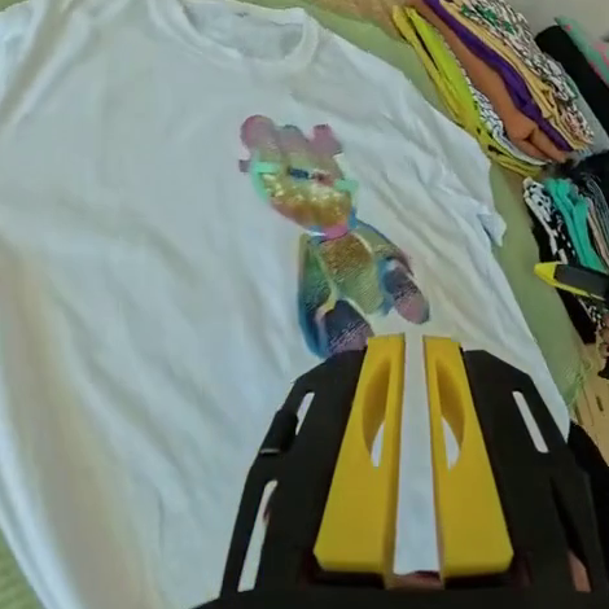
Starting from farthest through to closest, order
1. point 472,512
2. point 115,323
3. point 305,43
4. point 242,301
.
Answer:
1. point 305,43
2. point 242,301
3. point 115,323
4. point 472,512

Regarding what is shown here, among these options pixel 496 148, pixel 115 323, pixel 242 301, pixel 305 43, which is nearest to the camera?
pixel 115 323

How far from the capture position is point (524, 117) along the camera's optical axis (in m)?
0.507

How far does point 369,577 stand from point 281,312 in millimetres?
230

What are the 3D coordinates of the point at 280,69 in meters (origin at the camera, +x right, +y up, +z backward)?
(-0.043, 0.268, -0.382)

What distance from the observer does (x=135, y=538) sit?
17.6 cm

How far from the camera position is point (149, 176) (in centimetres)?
26.4

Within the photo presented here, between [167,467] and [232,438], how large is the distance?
0.046m

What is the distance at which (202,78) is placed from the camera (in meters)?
0.319

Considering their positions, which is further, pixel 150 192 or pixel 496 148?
pixel 496 148

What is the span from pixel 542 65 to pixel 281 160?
0.509m

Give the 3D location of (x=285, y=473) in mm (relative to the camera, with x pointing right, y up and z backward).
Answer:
(-6, -37, -77)

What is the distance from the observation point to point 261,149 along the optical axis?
0.328 m

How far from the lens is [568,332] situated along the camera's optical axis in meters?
0.561

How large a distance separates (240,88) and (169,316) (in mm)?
244

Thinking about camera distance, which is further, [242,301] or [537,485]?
[242,301]

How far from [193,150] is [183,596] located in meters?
0.314

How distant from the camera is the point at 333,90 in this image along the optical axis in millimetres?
421

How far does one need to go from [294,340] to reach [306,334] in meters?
0.011

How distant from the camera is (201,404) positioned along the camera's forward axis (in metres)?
0.227

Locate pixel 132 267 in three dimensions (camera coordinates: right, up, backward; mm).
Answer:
(-115, 26, -237)

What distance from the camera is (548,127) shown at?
51.7 centimetres

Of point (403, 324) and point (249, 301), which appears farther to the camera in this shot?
point (403, 324)
